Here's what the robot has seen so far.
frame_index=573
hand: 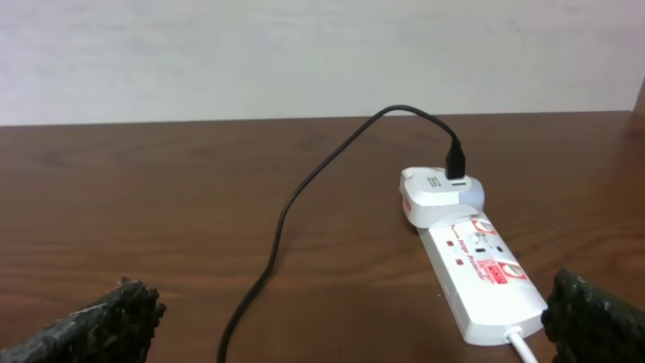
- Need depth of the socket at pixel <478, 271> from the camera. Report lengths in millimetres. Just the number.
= 299
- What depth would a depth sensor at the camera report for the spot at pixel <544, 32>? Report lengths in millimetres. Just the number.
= 575
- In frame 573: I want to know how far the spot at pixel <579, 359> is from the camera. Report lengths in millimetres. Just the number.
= 75
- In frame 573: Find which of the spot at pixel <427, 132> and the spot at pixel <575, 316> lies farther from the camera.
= spot at pixel <427, 132>
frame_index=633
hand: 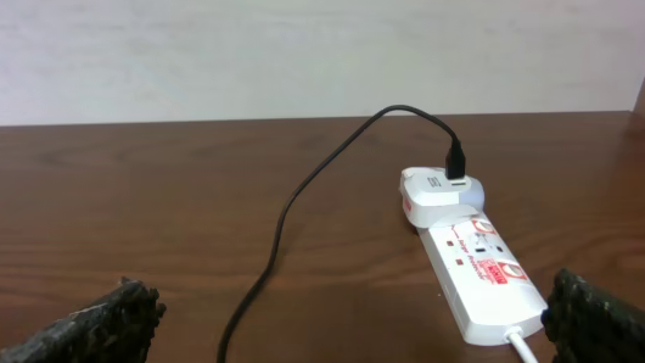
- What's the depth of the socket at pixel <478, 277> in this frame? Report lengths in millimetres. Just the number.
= 294
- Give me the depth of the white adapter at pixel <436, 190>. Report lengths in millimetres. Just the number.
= 342
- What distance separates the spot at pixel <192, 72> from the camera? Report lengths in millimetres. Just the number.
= 581
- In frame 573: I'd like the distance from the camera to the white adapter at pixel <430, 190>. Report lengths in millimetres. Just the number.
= 343
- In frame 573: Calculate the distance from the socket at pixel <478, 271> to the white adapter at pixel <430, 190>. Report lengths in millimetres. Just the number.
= 79
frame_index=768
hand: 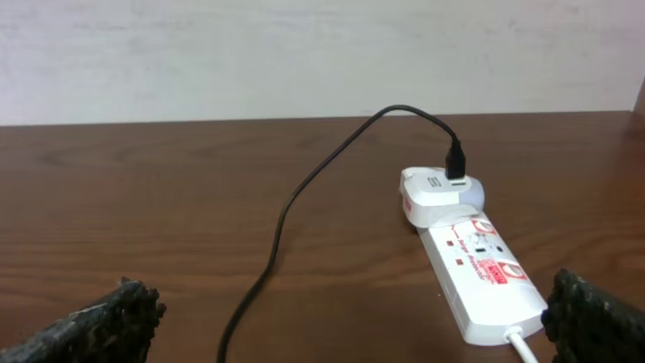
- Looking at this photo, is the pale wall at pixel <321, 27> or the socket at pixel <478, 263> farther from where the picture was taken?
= pale wall
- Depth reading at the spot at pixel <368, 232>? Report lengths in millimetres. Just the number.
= 382
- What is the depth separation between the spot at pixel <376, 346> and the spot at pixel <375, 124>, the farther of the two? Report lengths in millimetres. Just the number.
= 315
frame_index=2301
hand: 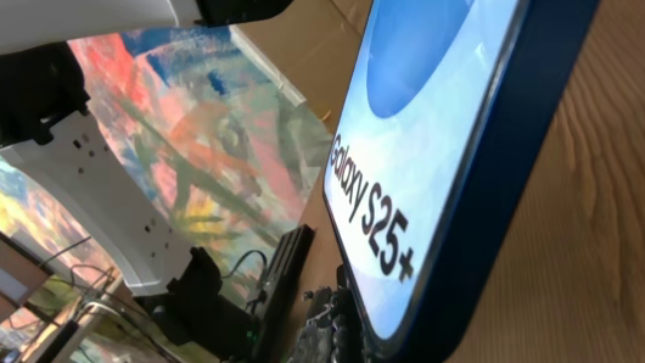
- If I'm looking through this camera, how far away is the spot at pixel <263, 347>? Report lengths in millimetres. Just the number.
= 496
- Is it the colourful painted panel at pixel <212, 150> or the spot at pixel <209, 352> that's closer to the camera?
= spot at pixel <209, 352>
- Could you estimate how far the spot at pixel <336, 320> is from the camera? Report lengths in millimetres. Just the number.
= 80
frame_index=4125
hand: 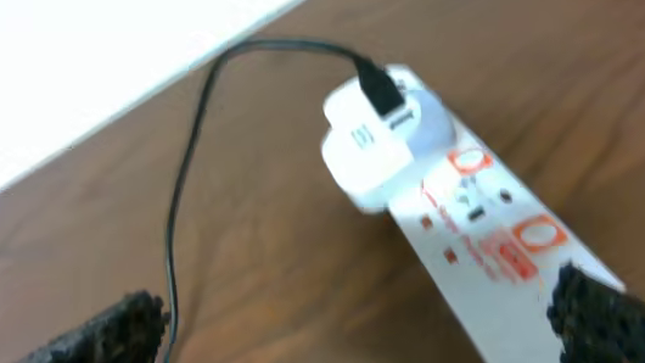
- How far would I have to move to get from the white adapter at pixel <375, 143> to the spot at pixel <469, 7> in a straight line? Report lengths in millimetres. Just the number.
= 203
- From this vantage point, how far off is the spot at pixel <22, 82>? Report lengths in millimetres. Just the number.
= 414
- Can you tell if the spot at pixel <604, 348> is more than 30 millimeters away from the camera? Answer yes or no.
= Yes
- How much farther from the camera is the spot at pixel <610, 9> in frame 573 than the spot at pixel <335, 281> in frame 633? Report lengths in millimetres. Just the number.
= 230
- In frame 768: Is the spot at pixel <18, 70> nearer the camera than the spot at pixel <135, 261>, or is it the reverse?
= spot at pixel <135, 261>
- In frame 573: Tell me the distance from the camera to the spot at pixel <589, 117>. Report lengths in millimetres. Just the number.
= 608
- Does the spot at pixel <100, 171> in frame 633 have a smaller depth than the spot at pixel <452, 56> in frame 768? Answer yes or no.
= Yes
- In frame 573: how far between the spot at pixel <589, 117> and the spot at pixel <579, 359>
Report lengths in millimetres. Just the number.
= 668
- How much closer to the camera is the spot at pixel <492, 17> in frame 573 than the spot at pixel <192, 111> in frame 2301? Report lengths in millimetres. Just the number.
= 506
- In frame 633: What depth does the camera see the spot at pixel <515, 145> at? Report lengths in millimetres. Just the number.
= 528
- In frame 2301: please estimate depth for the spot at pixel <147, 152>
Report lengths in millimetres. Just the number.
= 1227
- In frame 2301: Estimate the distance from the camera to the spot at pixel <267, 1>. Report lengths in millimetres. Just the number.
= 210
